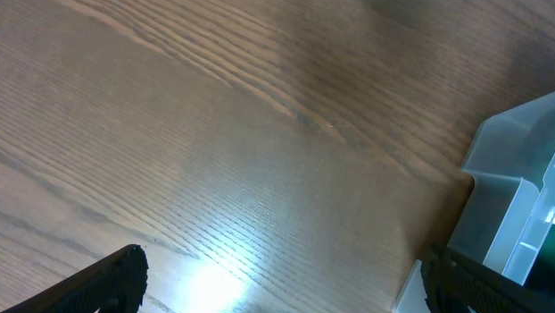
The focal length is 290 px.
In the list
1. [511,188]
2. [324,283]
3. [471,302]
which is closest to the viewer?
[471,302]

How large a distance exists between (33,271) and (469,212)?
0.469 metres

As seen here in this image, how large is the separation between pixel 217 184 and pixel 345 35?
0.695ft

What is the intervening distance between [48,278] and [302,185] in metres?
0.299

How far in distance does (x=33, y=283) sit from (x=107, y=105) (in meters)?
0.215

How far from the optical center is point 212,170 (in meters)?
0.313

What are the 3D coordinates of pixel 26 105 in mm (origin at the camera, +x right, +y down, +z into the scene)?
(-284, -57, 324)

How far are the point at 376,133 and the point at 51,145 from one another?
1.177 feet

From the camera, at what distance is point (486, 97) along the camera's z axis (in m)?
0.303

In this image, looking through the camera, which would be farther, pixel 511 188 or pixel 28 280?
pixel 28 280

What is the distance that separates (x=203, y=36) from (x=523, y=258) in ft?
1.095

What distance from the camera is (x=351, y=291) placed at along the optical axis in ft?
0.998

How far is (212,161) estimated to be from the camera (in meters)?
0.314

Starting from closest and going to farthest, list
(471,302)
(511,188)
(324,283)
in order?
1. (471,302)
2. (511,188)
3. (324,283)

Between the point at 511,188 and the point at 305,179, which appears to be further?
the point at 305,179

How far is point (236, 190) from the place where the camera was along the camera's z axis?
31.2cm

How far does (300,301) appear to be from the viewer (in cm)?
30.6

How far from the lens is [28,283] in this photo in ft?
1.046

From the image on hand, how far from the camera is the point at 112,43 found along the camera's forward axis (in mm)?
321

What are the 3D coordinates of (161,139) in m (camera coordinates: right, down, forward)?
(-0.128, -0.019, 0.316)

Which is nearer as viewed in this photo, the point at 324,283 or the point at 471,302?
the point at 471,302

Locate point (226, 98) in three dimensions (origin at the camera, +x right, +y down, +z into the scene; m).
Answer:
(-0.056, -0.062, 0.315)

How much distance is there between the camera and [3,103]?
325 mm
